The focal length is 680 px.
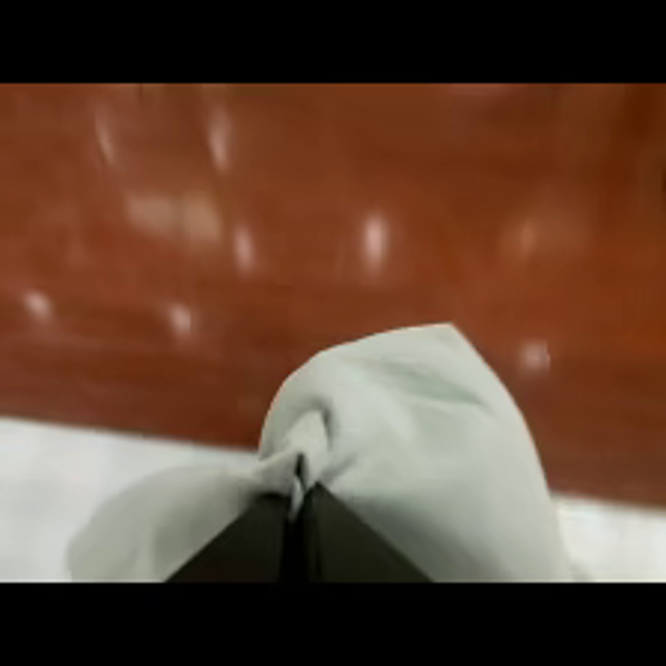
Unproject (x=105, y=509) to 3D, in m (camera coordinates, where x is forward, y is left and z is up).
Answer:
(0.649, 0.175, -0.133)

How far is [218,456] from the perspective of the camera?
2.208 ft

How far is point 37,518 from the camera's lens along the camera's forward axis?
0.648 meters

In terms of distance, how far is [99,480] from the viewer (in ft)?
2.189

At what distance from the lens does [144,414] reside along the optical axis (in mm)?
695

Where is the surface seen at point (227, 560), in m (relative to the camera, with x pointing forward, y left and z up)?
(0.140, 0.013, -0.039)

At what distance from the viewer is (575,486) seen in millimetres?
630

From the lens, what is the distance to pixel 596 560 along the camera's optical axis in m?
0.591

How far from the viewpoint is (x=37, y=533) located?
640mm

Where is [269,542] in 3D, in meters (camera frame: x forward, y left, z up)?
(0.152, 0.004, -0.038)

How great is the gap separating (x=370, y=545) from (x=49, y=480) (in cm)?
58.2

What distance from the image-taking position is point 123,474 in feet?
2.194

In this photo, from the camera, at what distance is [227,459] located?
0.671 m
